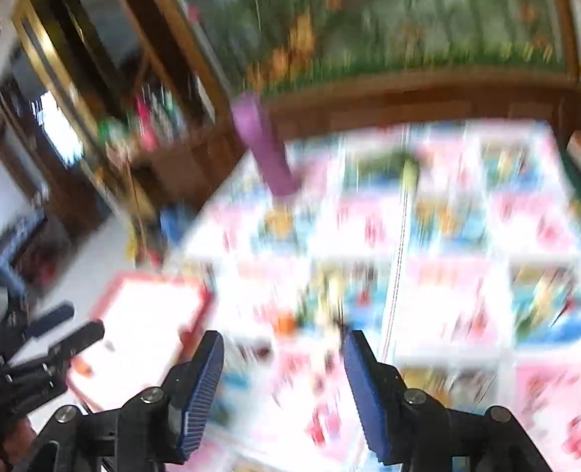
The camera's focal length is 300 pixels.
- What distance separates pixel (398, 254) from the camera?
- The camera is 0.42 metres from pixel (398, 254).
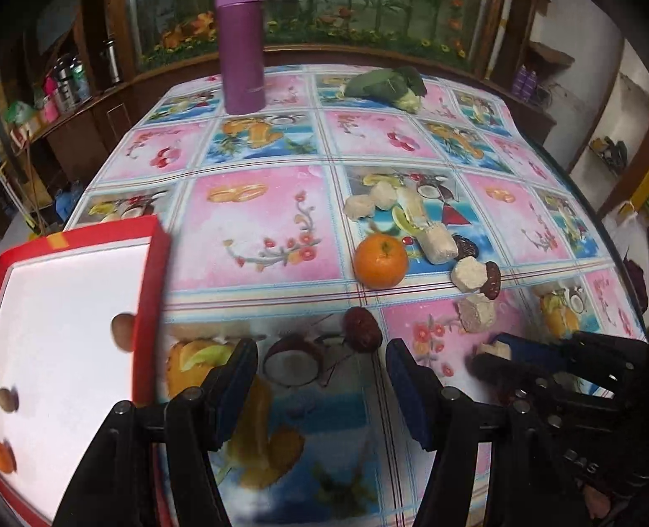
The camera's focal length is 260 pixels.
- What distance separates pixel (279, 127) from the camera?
- The camera is 0.29 metres from pixel (279, 127).
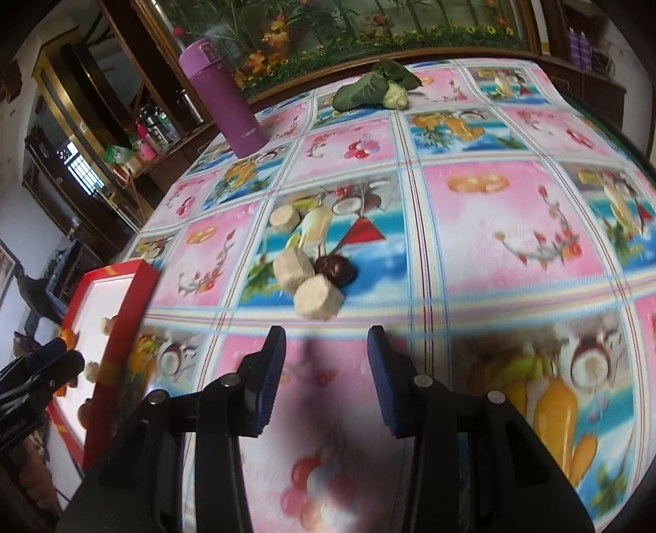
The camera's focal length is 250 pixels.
- What distance separates pixel (139, 384) from the camera?
- The camera is 0.17 metres from pixel (139, 384).
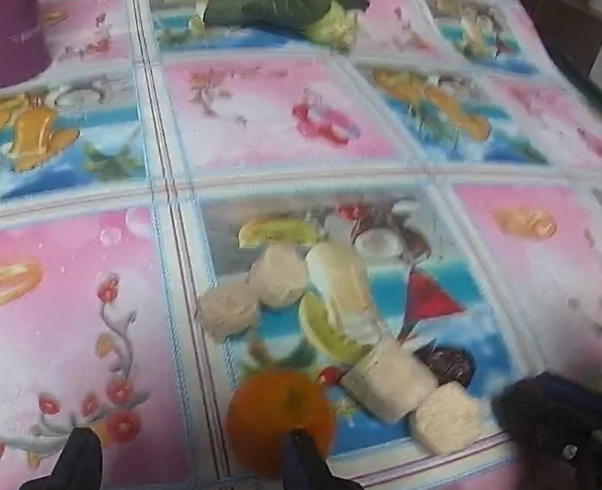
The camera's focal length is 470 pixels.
- What distance separates pixel (248, 92) from the camera?
- The camera is 0.30 metres from pixel (248, 92).
